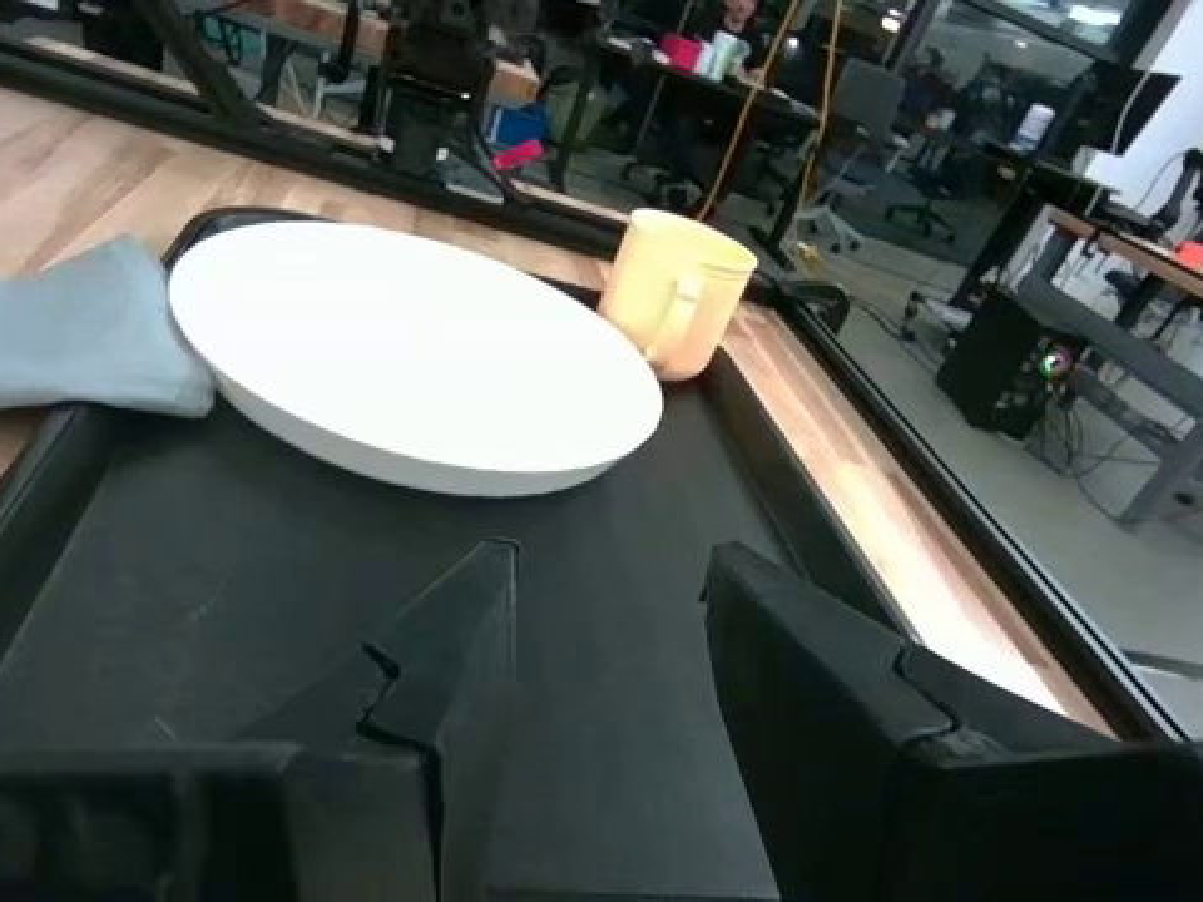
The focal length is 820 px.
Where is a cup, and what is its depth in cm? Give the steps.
Location: (682, 266)
Endpoints: (613, 267), (725, 323)
Size in pixels = sqrt((725 - 613)^2 + (323 - 267)^2) = 125 px
True size: about 8.1 cm
Depth = focal length * true size / size in pixels = 820 * 8.1 / 125 = 53.1 cm
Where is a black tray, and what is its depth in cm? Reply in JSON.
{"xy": [174, 565], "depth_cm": 28.1}
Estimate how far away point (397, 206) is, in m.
0.681
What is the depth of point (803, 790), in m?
0.078
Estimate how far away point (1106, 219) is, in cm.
342.9
